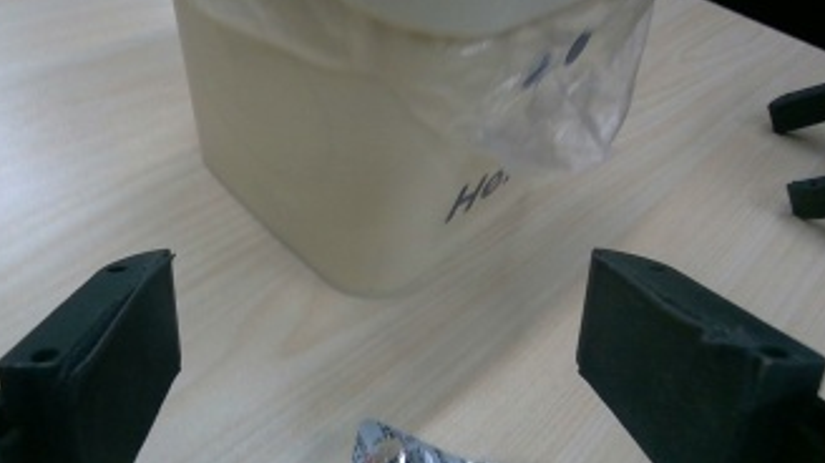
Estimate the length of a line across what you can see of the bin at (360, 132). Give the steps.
Real size ≈ 18.1 cm
Edge pixels: (197, 119), (625, 119)
Size in the image = 625 - 197 = 428 px
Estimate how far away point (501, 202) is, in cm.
26.7
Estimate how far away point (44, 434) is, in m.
0.07
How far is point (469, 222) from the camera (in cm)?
25.0
